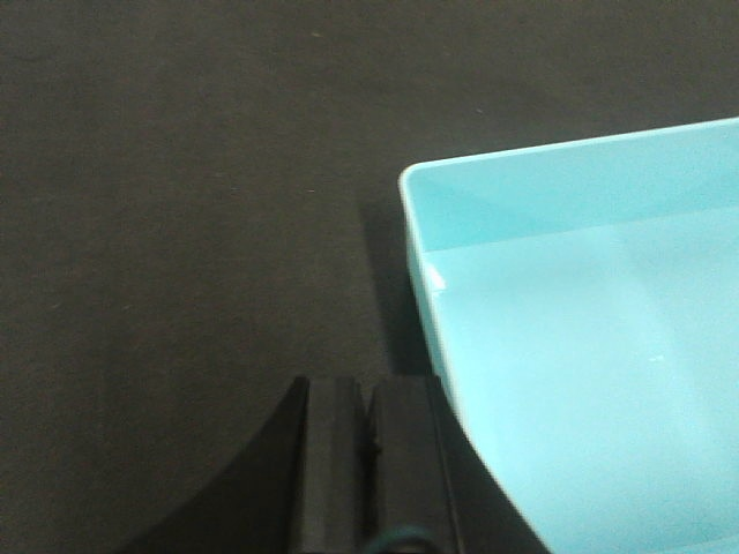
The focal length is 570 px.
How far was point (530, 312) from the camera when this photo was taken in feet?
1.217

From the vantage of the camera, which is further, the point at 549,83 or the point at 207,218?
the point at 549,83

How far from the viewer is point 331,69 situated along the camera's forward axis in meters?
0.466

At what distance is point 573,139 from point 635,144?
84 mm

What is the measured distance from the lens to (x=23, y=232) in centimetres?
40.3

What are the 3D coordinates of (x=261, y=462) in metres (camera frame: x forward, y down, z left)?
(0.083, 0.031, 0.014)

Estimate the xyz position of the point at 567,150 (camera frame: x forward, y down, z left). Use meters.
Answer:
(0.343, -0.061, -0.127)

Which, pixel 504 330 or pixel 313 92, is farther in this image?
pixel 313 92

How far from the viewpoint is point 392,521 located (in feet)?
0.240

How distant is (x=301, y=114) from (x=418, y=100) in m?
0.093

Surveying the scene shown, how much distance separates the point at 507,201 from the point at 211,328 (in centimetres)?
20.8

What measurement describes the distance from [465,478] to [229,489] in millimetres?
33

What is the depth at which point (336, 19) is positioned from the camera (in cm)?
49.3

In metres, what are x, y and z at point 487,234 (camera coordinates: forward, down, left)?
(0.382, -0.011, -0.088)

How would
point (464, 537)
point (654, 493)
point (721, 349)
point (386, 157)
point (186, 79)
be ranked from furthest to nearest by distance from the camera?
point (186, 79) > point (386, 157) > point (721, 349) > point (654, 493) > point (464, 537)

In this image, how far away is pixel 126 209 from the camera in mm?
409

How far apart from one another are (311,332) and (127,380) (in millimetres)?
115

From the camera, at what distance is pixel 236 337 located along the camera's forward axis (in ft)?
1.189

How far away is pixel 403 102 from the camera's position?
0.449 metres

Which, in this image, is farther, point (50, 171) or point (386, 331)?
point (50, 171)

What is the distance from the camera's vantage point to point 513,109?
0.446m

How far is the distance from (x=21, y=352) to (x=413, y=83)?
33.9 cm

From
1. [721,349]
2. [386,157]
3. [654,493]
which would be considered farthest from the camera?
[386,157]
